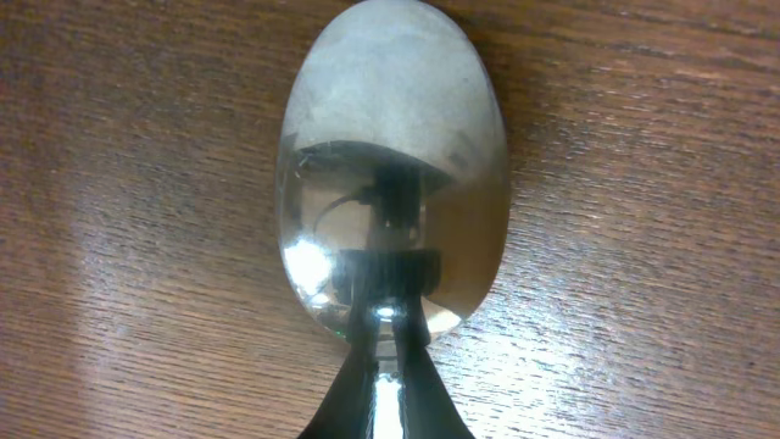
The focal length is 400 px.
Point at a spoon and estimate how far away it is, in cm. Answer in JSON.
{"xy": [394, 181], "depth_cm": 7.4}
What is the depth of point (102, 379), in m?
0.11
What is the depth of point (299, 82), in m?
0.07
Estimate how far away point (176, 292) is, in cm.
9.8
